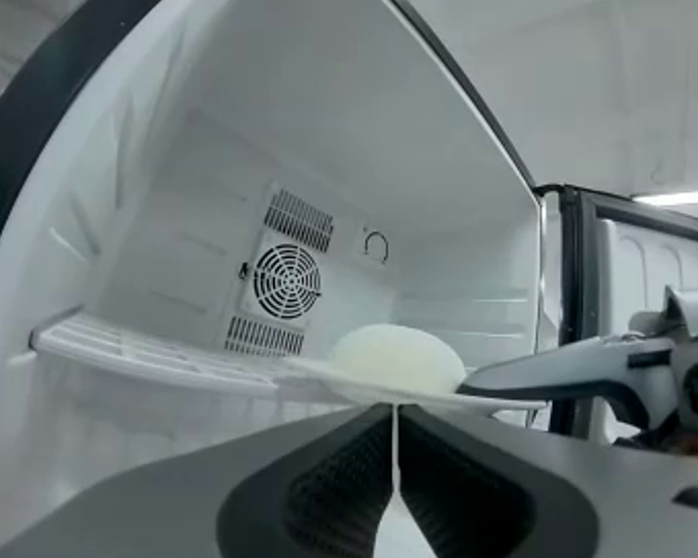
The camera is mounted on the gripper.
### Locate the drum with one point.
I'd need a view that shows the drum, and this one doesn't.

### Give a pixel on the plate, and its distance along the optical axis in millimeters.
[389, 355], 185 millimeters

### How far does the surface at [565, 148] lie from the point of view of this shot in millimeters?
That's 2733 millimeters.

